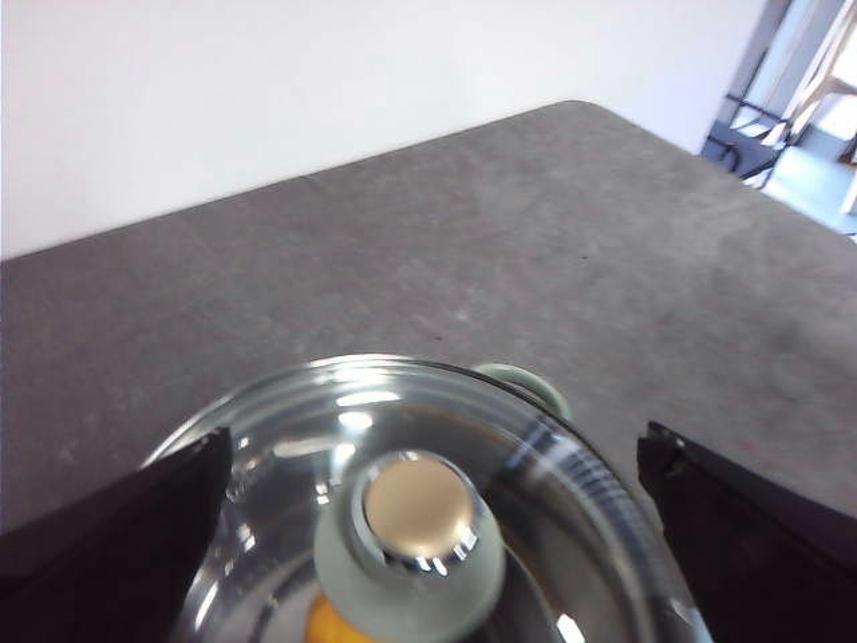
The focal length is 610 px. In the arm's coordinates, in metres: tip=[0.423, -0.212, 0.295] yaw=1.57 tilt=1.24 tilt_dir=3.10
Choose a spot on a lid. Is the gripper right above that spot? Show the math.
Lid: at (394, 434)
Spot straight below the gripper: below the picture
Error right in the picture ≈ -0.005 m
Error up in the picture ≈ 0.141 m
Picture right, in the arm's axes = (cos(yaw), sin(yaw)) = (cos(1.57), sin(1.57)) = (0.001, 1.000)
Picture up, in the arm's axes = (-sin(yaw), cos(yaw)) = (-1.000, 0.001)
Move = error right * picture right + error up * picture up = -0.005 * (0.001, 1.000) + 0.141 * (-1.000, 0.001) = (-0.141, -0.005) m
New position = tip + move = (0.423, -0.212) + (-0.141, -0.005) = (0.282, -0.217) m
Length of the move = sqrt((-0.141)^2 + (-0.005)^2) = 0.141 m
Lined up (within 0.02 m)? 0.141 >= 0.02, so no
